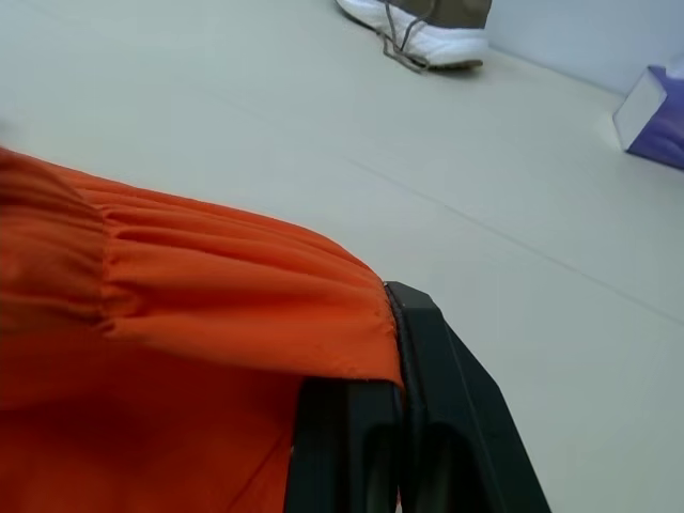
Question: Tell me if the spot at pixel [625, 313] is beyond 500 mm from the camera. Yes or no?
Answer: No

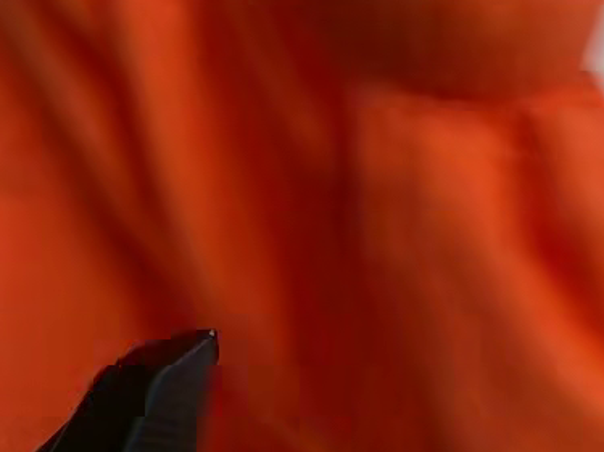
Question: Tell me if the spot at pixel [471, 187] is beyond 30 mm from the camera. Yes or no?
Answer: Yes

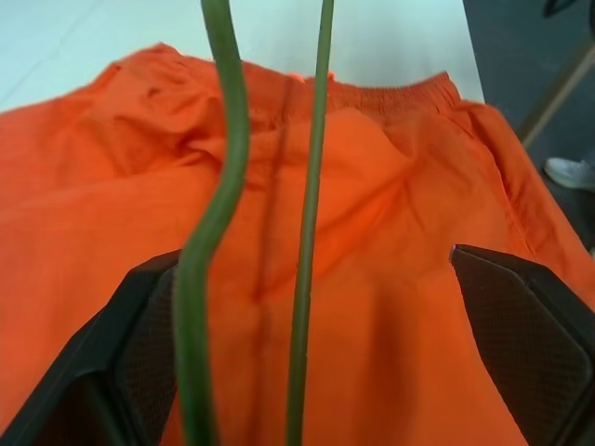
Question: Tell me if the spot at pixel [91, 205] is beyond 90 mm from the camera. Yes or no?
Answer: Yes

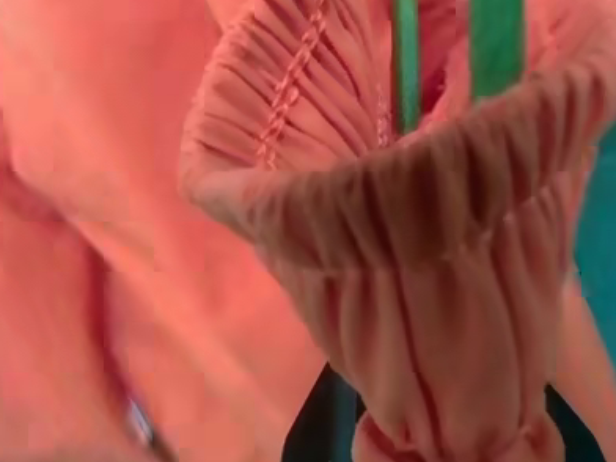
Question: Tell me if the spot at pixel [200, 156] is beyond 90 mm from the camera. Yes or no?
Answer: No

